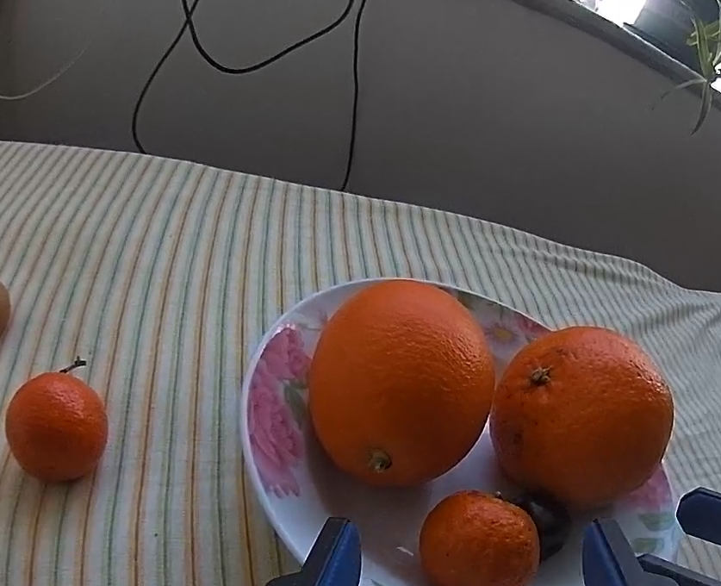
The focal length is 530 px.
1. How far does the camera sit from the spot at (x=363, y=205)?
346 mm or so.
2. Which is more close to camera, the spot at (x=580, y=75) or the spot at (x=320, y=242)?
Pretty sure it's the spot at (x=320, y=242).
3. Estimate, in the real 3D scene, the distance from the spot at (x=497, y=557) to the spot at (x=365, y=168).
The distance is about 482 mm.
4. How do the spot at (x=497, y=557) and the spot at (x=87, y=484) compare, which is closer to the camera?
The spot at (x=497, y=557) is the nearer one.
5. The spot at (x=365, y=168): more than 1300 mm from the lens or not? Yes or no?
no
